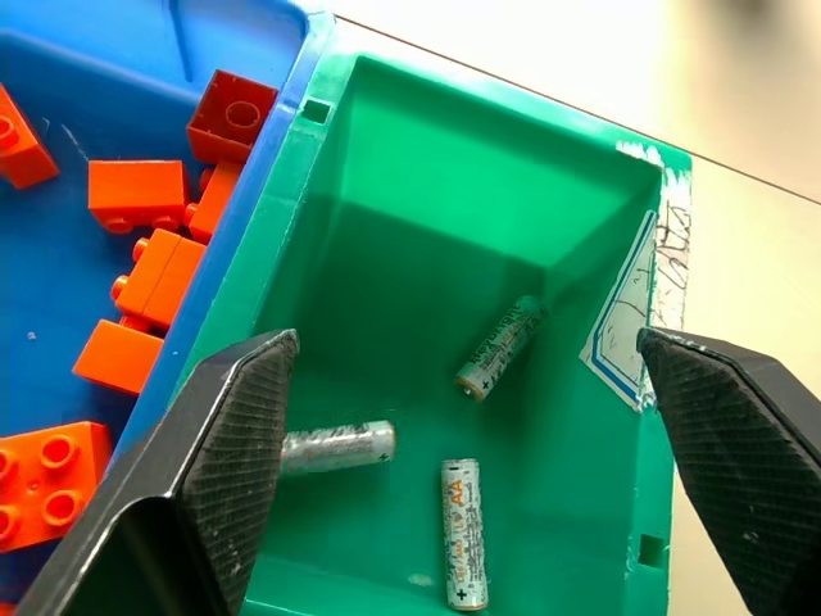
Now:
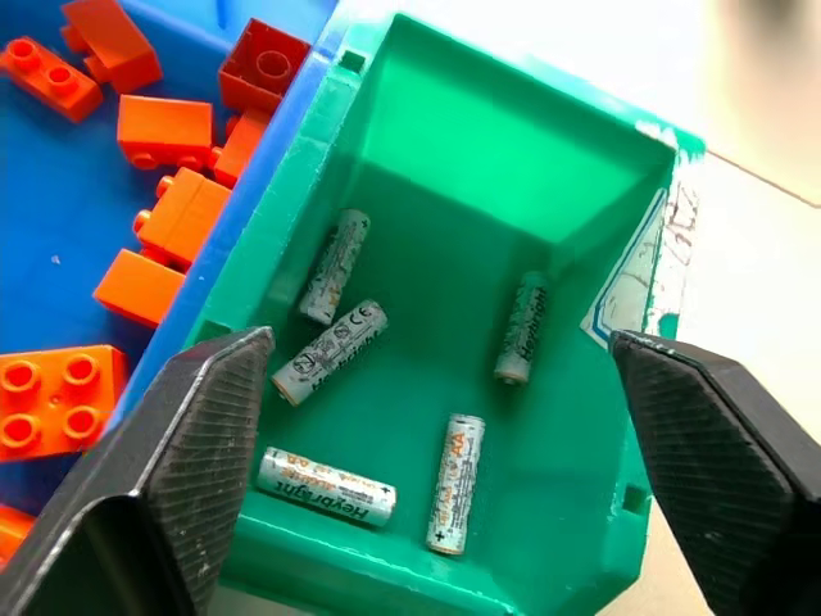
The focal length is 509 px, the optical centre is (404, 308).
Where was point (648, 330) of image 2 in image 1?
hidden
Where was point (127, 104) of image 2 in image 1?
[96, 169]
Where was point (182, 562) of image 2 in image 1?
on the gripper
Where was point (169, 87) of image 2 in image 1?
[140, 146]
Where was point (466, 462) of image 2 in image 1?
[469, 510]
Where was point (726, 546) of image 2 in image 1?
on the gripper
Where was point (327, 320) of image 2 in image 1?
moved
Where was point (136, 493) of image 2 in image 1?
on the gripper
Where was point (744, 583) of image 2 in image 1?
on the gripper
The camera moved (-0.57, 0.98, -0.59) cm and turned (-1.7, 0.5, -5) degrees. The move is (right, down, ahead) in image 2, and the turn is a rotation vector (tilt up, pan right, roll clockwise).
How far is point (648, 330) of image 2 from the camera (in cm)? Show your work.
Same point in image 1: hidden, so can't triangulate
Estimated depth ≈ 14.1 cm
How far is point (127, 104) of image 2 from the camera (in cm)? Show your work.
Same point in image 1: (96, 169)
Lens distortion: small
Corrected for the turn = (96, 169) rotated by (1.7, -0.5, 5) degrees = (101, 125)
Parallax in x = 101 - 127 = -26 px
Pixels from centre = 101 - 404 = -303 px
Depth = (focal length * move right - pixels from centre * move ahead) / parallax = (509 * (-0.57) - (-303) * (-0.59)) / (-26) = (-290.13 - 178.77) / (-26) = -468.9 / (-26) = 18.0 cm
